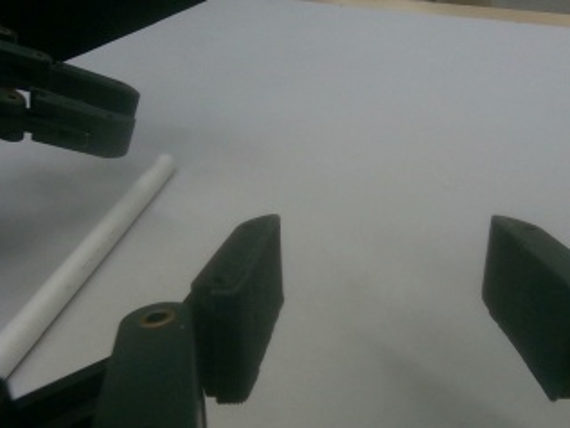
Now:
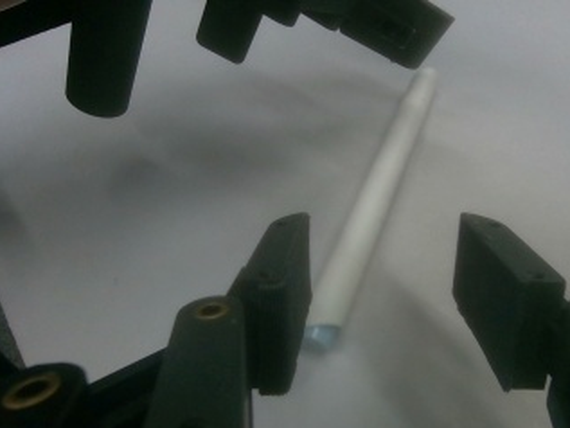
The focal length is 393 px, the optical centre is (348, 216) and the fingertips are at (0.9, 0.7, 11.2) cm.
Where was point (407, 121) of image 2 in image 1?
[127, 201]
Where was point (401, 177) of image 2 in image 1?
[111, 247]
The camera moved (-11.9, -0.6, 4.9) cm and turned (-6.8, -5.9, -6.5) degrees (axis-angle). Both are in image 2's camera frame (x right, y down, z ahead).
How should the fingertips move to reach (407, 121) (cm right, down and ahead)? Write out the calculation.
Same point in image 1: (127, 201)
Lens distortion: small
With the camera's turn undone = (127, 201) rotated by (6.8, 5.9, 6.5) degrees = (180, 134)
Parallax in x = 180 - 407 = -227 px
Pixels from centre = 180 - 348 = -168 px
Depth = (focal length × move right - pixels from centre × move ahead) / parallax = (393 × (-11.9) - (-168) × 4.9) / (-227) = (-4676.7 - (-823.2)) / (-227) = -3853.5 / (-227) = 17.0 cm
Right of the camera = (x - centre x) × depth / focal length = (407 - 348) × 17.0 / 393 = 2.6 cm
Down from the camera = (y - centre y) × depth / focal length = (121 - 216) × 17.0 / 393 = -4.1 cm
Offset = (right, down, depth) - fingertips = (2.6, -4.1, 17.0) - (0.9, 0.7, 11.2) = (1.7, -4.8, 5.8) cm
Is that point where the fingertips would close? no
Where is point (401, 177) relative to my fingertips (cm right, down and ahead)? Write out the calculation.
Same point in image 1: (111, 247)
Lens distortion: small
With the camera's turn undone = (111, 247) rotated by (6.8, 5.9, 6.5) degrees = (163, 177)
Parallax in x = 163 - 401 = -238 px
Pixels from centre = 163 - 348 = -185 px
Depth = (focal length × move right - pixels from centre × move ahead) / parallax = (393 × (-11.9) - (-185) × 4.9) / (-238) = (-4676.7 - (-906.5)) / (-238) = -3770.2 / (-238) = 15.8 cm
Right of the camera = (x - centre x) × depth / focal length = (401 - 348) × 15.8 / 393 = 2.1 cm
Down from the camera = (y - centre y) × depth / focal length = (177 - 216) × 15.8 / 393 = -1.6 cm
Offset = (right, down, depth) - fingertips = (2.1, -1.6, 15.8) - (0.9, 0.7, 11.2) = (1.2, -2.3, 4.6) cm
Is that point where the fingertips would close? no
